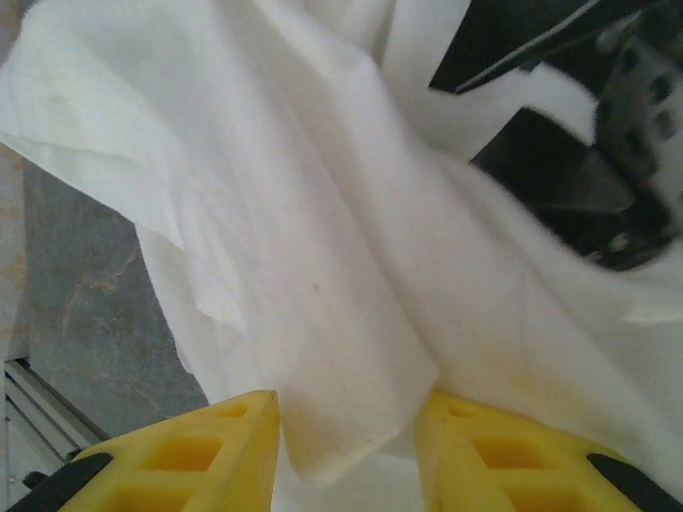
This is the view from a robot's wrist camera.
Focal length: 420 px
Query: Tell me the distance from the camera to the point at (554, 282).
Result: The point at (554, 282) lies at roughly 2.9 in from the camera.
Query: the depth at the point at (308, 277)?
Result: Measured from the camera, the point at (308, 277) is 3.3 in away.
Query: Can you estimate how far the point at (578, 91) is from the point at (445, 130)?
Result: The 3D distance between the point at (445, 130) and the point at (578, 91) comes to 1.1 in.
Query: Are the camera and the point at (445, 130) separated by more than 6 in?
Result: No
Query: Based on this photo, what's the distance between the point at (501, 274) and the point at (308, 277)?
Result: From the point at (501, 274) to the point at (308, 277) it is 1.4 in.
